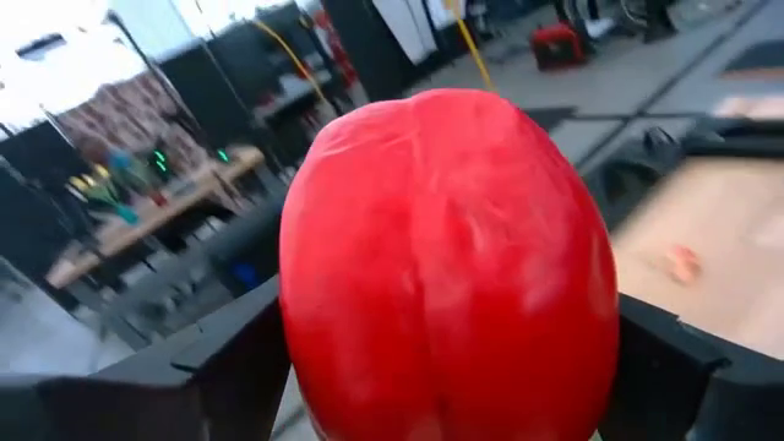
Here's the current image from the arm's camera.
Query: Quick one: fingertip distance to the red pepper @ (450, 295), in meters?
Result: Around 0.046 meters to the red pepper @ (450, 295).
